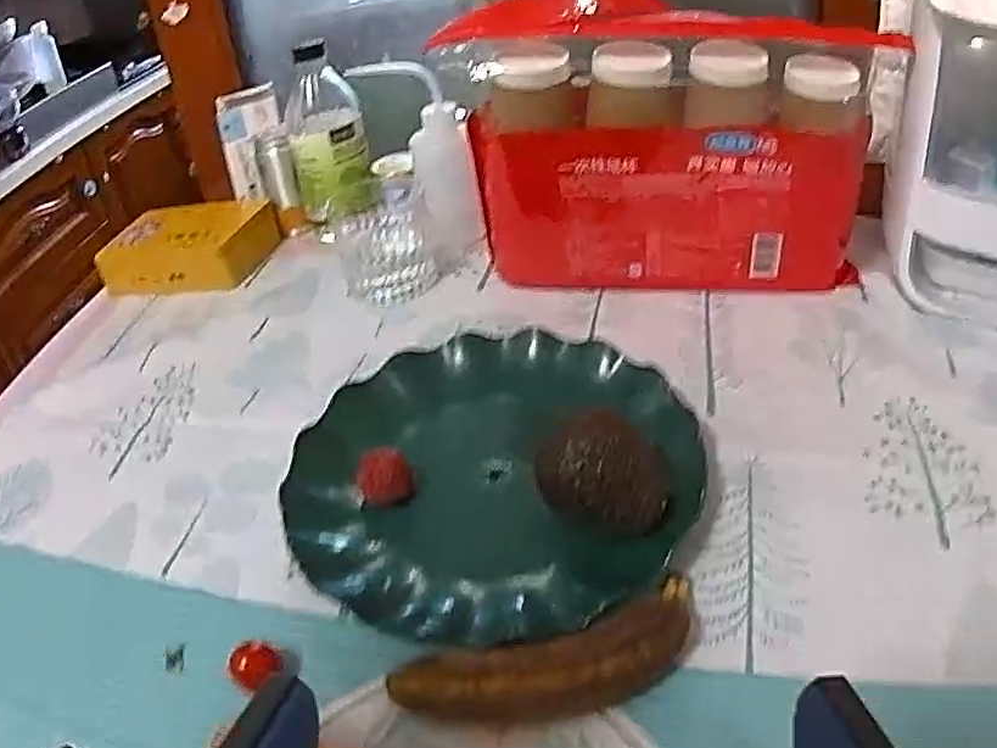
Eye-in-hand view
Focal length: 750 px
Suppose the brown banana at <542, 670> is moved to where the small red fruit at <384, 478> now sits. Which way does it go in the image, left or right?
Answer: Left.
Which way would a fan aimed from the small red fruit at <384, 478> at the brown banana at <542, 670> push the air, right or left as seen by the camera?
Answer: Right.
